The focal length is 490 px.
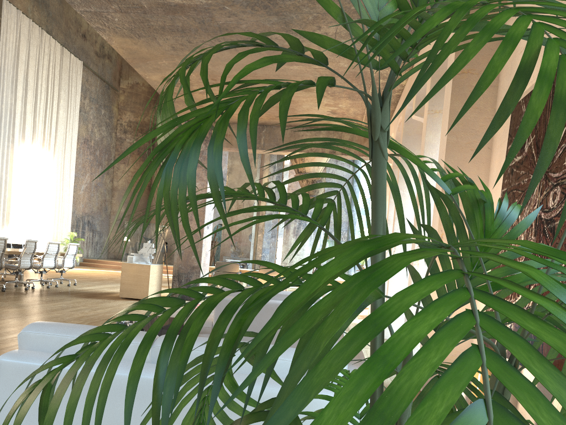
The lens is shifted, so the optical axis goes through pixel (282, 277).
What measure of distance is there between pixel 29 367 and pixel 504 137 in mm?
3665

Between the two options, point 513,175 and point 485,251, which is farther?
point 513,175

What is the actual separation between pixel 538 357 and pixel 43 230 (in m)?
21.0

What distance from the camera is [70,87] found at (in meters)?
19.9

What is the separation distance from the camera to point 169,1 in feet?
18.1

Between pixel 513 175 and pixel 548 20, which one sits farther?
pixel 513 175

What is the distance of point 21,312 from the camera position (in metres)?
6.81

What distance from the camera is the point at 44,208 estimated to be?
18.9m

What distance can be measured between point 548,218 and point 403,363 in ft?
7.96

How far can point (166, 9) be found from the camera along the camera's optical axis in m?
5.69

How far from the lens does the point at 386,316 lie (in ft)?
1.06

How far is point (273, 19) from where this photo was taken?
5.70 meters

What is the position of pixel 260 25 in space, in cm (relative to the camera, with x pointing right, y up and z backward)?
(-28, 306, -589)

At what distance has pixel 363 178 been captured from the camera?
148ft

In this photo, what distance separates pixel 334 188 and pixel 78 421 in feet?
50.7

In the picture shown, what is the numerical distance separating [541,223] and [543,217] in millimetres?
35

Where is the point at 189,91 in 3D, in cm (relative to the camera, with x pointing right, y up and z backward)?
(-13, 26, -68)

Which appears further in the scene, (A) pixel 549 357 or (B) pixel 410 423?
(A) pixel 549 357

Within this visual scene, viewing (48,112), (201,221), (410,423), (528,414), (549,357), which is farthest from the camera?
(48,112)

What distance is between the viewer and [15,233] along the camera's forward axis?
56.8 feet

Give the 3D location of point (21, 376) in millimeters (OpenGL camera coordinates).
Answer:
(-919, -346, -1710)

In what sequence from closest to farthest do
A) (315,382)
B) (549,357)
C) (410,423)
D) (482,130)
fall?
1. (410,423)
2. (315,382)
3. (549,357)
4. (482,130)

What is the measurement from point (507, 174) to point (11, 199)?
17.4m
